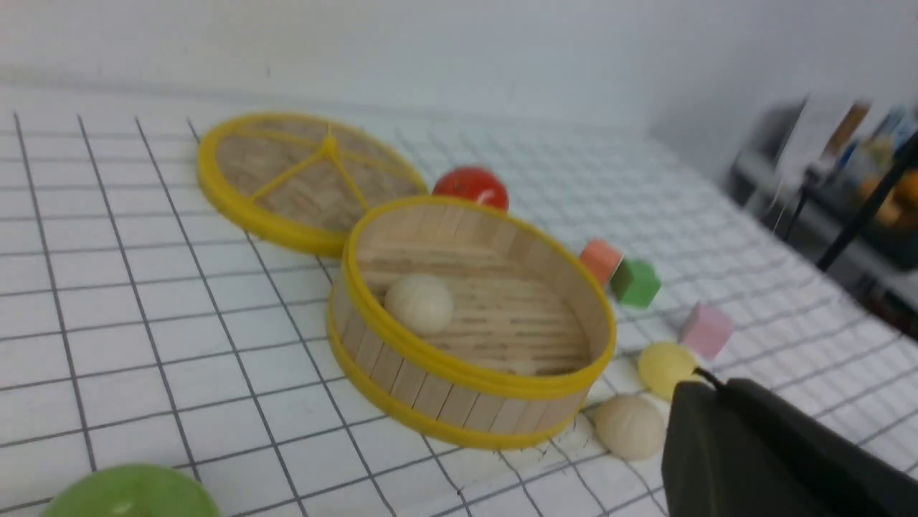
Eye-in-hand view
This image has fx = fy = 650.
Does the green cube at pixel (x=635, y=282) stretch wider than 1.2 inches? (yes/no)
Yes.
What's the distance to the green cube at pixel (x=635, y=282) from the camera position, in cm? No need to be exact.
It's 64 centimetres away.
